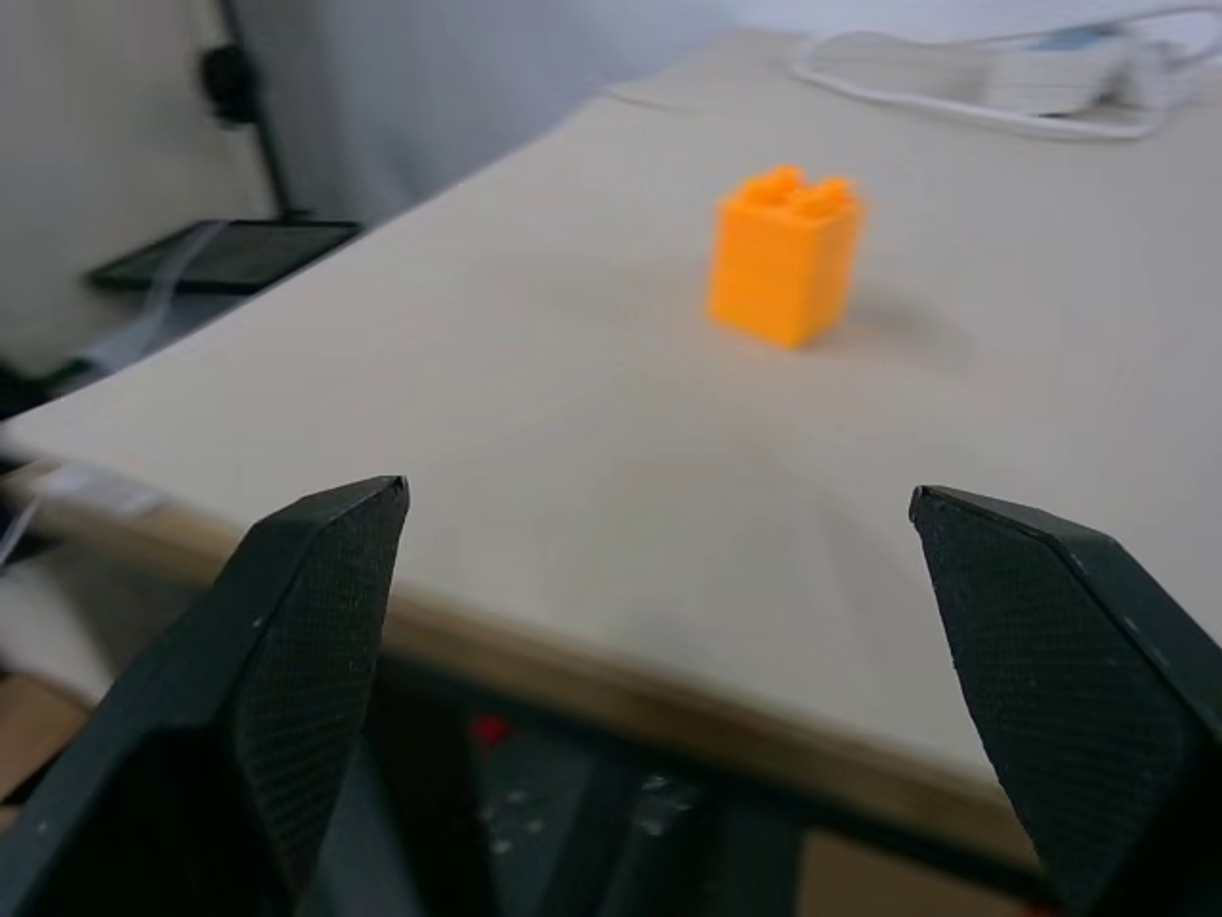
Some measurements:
Determine whether the orange brick is wider than 110 mm. Yes or no?
Answer:
no
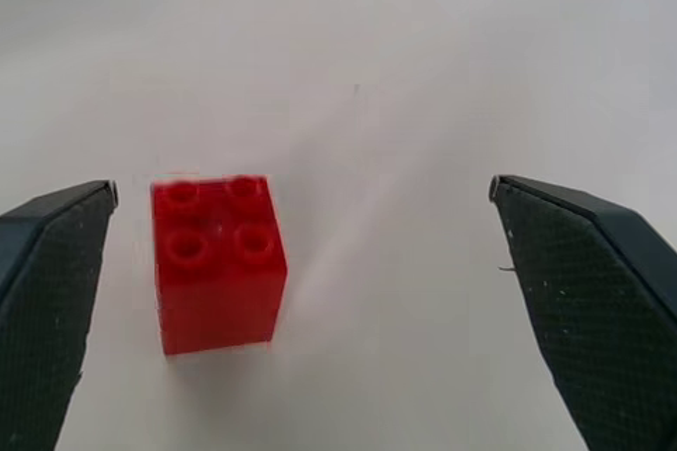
Determine whether the red cube is wider than 10 mm. Yes or no?
Answer:
yes
